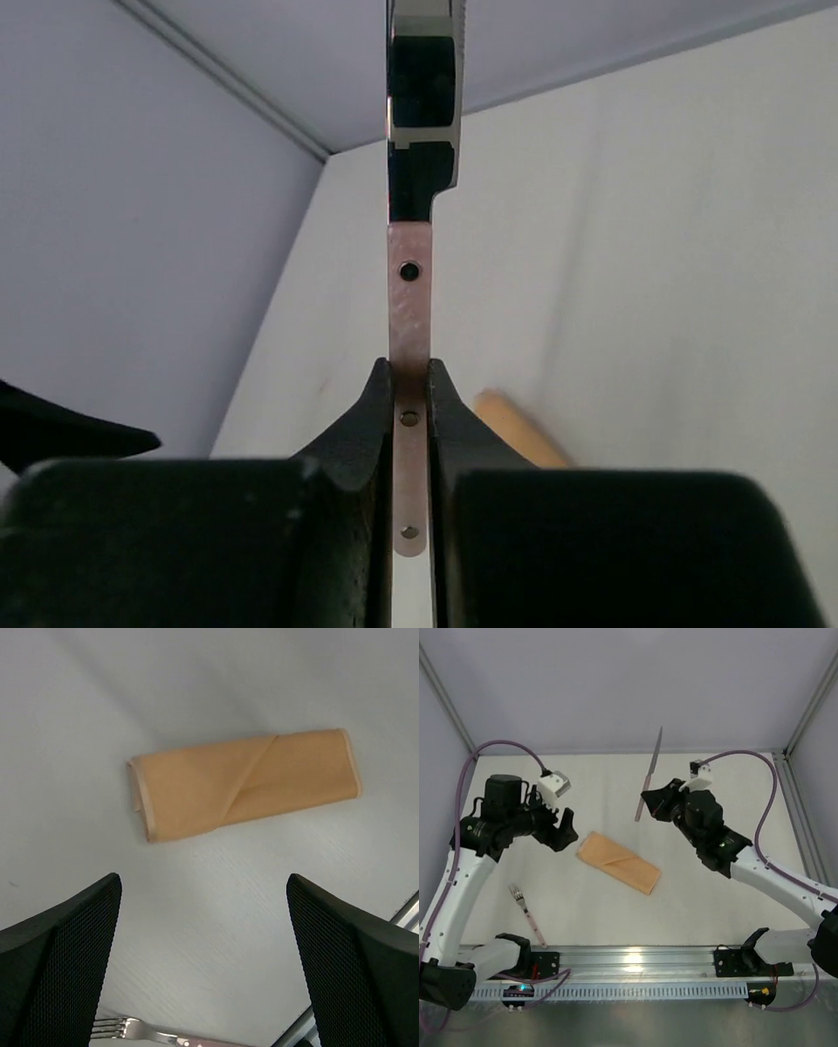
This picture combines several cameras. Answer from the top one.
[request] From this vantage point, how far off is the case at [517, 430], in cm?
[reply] 40.1 centimetres.
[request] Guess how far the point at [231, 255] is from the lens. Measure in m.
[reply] 0.770 metres.
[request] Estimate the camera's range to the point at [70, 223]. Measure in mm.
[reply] 617 millimetres.
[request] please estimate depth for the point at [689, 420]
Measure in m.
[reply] 0.346 metres.
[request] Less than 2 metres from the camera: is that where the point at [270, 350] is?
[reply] Yes.
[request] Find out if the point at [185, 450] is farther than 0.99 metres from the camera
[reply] No.
